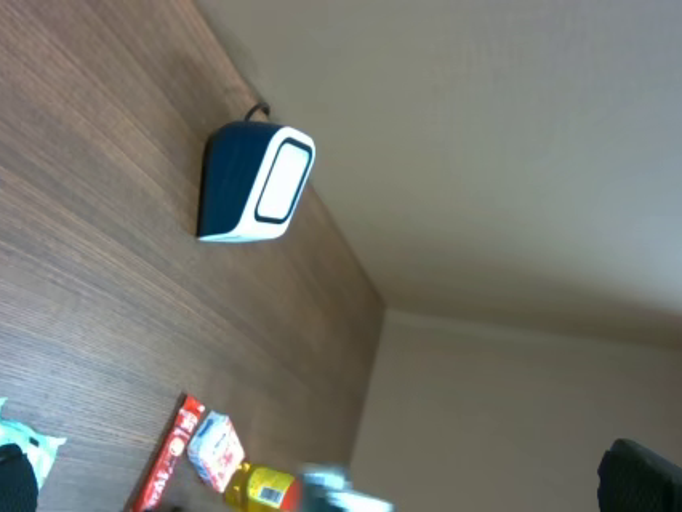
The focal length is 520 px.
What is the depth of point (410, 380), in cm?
108.8
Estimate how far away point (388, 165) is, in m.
0.641
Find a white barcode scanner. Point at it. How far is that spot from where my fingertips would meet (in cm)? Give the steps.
Where the fingertips would meet: pixel (323, 472), depth ≈ 9.5 cm
White barcode scanner: pixel (258, 154), depth ≈ 46.4 cm
Ahead = object depth - fingertip depth = 46.4 - 9.5 = 36.9 cm
Right of the fingertips ≈ -6.2 cm
Down from the fingertips ≈ -15.4 cm
Total distance = √(ahead² + right² + down²) = √(36.9² + (-6.2)² + (-15.4)²) = 40.5 cm
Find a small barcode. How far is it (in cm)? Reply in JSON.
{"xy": [272, 495], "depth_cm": 60.7}
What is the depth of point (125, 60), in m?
0.406
